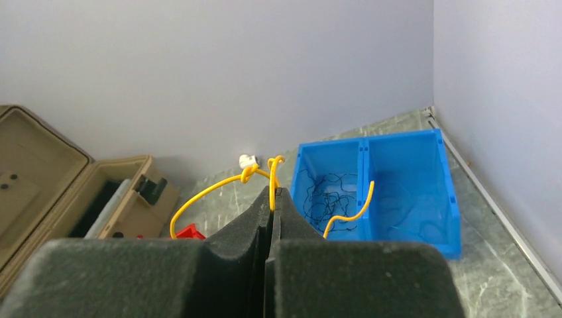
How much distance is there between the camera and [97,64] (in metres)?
0.66

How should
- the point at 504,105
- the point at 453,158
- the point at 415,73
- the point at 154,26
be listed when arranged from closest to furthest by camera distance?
the point at 504,105
the point at 154,26
the point at 453,158
the point at 415,73

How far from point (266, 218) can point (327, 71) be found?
2.146 feet

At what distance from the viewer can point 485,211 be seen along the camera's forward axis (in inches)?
21.73

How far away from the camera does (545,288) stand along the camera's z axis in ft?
1.47

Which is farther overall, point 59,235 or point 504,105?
point 59,235

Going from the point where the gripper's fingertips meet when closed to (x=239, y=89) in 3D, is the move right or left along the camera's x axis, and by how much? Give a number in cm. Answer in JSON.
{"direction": "left", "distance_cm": 11.1}

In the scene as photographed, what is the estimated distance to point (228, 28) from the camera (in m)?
0.62

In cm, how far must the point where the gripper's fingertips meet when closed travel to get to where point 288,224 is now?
5.8

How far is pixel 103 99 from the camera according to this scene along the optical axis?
0.72 m

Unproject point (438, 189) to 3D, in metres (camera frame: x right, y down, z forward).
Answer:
(0.317, 0.067, 0.596)

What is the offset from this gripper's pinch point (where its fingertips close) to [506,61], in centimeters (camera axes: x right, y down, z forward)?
(34.2, -16.6, 28.4)

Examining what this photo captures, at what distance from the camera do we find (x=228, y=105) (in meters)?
0.75

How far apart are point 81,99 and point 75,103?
24 millimetres

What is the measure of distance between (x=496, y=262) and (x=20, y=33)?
40.65 inches

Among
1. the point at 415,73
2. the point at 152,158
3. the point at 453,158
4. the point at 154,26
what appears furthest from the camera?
the point at 152,158

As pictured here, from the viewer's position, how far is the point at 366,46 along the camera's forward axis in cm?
66.1

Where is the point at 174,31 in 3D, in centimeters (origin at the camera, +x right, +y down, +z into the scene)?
(-24.0, -27.2, 61.5)

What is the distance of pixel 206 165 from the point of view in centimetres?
89.2

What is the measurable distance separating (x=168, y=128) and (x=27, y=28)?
34.7cm

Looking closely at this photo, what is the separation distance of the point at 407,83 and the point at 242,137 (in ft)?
1.53

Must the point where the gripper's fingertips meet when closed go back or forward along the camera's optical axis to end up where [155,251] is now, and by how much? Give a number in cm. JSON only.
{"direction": "back", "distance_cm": 11.7}

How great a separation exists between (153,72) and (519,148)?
752mm

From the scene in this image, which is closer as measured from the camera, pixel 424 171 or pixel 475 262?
pixel 475 262

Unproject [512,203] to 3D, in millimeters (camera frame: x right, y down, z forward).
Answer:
(429, 87, 539)

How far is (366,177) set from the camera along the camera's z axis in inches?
22.19
